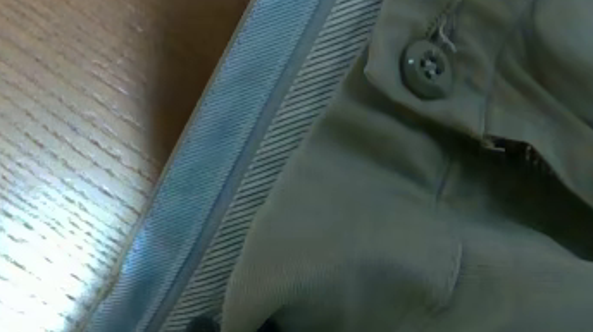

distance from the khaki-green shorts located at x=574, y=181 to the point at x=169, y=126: 11.3 cm
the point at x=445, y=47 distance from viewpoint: 14.8 cm
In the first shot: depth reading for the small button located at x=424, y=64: 14.8 cm
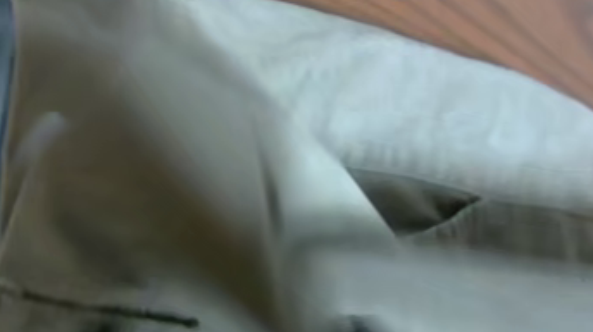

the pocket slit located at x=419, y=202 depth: 24.1 cm
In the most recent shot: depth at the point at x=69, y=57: 15.8 cm
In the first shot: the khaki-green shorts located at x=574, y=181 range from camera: 16.5 cm
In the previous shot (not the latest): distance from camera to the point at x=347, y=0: 13.6 cm
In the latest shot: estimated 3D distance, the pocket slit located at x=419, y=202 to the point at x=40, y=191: 15.3 cm
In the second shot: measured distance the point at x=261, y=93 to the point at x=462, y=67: 11.1 cm
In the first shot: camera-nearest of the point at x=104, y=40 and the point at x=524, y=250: The point at x=104, y=40
